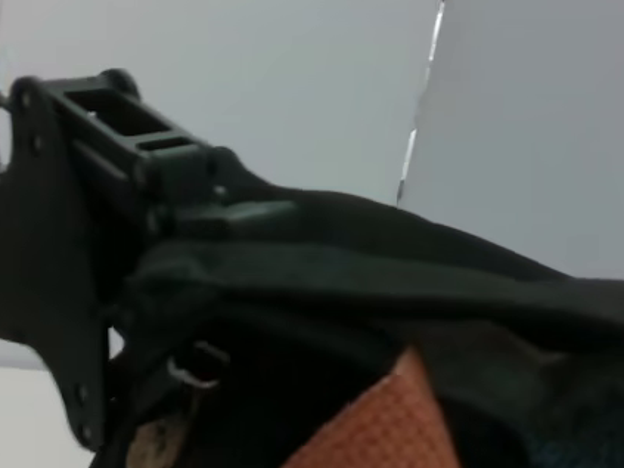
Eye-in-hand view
(1) What's the camera's distance to the point at (260, 11)? Tell me briefly.
Solution: Depth: 804 mm.
(2) Between the point at (233, 164) and the point at (115, 200), how far is it? Tell me briefly.
Solution: They're about 26 mm apart.
(3) Estimate the distance from the camera to the point at (42, 28). Tell me briefly.
Solution: Approximately 741 mm.
